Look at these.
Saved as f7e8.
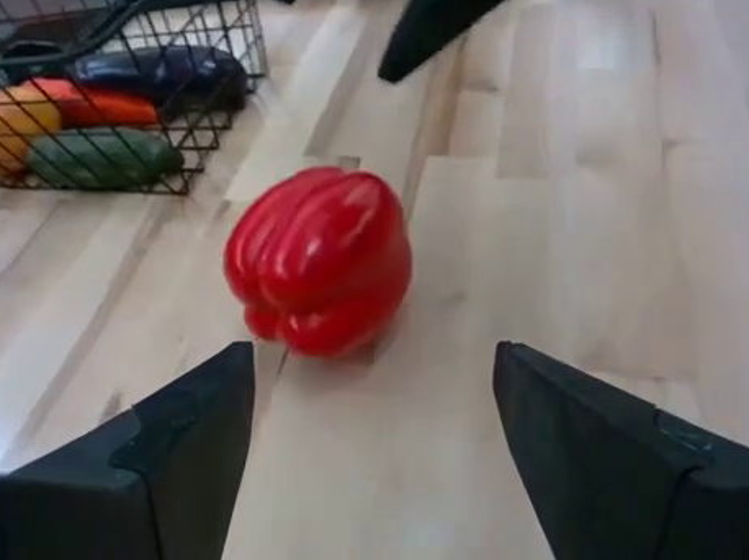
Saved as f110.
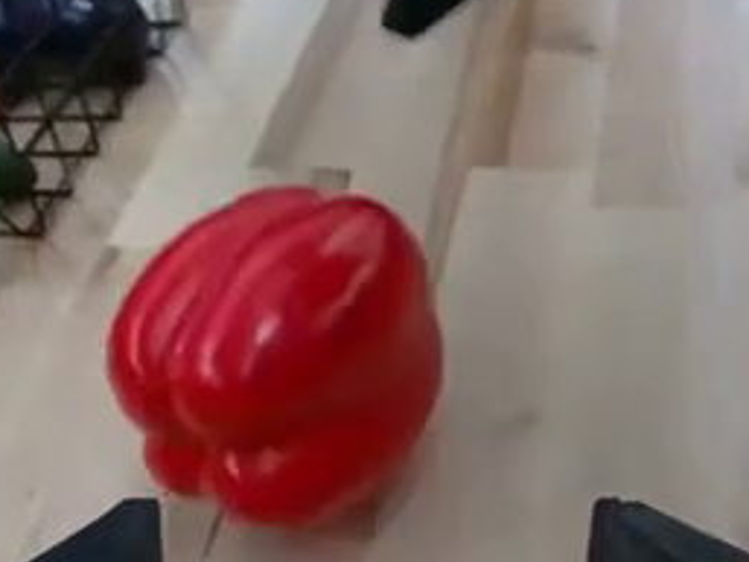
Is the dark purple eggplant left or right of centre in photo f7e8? left
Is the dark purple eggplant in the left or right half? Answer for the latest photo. left
